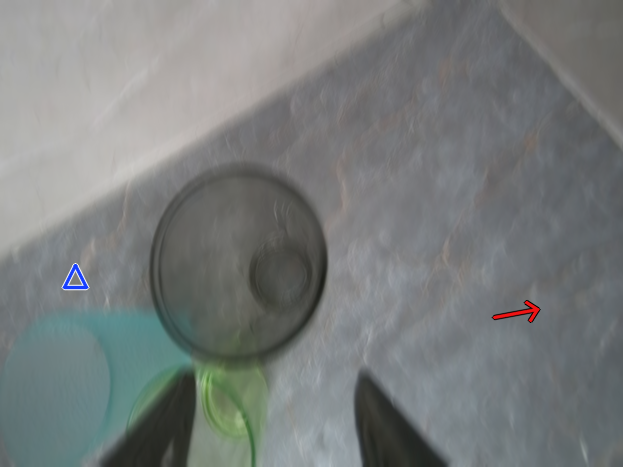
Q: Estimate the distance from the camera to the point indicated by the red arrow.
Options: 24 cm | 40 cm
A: 24 cm
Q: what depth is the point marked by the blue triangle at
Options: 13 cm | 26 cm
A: 26 cm
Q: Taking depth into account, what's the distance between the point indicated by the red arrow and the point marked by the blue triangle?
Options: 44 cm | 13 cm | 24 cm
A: 44 cm
